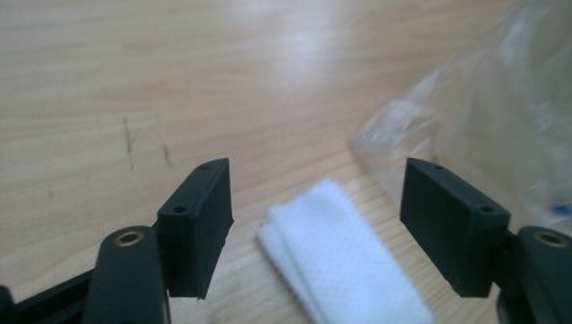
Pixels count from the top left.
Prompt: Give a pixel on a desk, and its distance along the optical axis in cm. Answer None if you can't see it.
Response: (203, 81), 23.1 centimeters

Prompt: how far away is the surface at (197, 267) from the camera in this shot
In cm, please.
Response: 7.2 centimeters.

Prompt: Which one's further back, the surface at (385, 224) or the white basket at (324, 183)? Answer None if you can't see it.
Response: None

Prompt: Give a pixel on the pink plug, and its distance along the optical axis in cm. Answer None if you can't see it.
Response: None

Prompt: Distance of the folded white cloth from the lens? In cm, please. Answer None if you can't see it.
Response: Around 15.9 centimeters.

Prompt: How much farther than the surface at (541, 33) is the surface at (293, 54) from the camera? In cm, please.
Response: Roughly 14.0 centimeters.

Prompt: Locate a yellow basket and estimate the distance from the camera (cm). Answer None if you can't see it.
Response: None

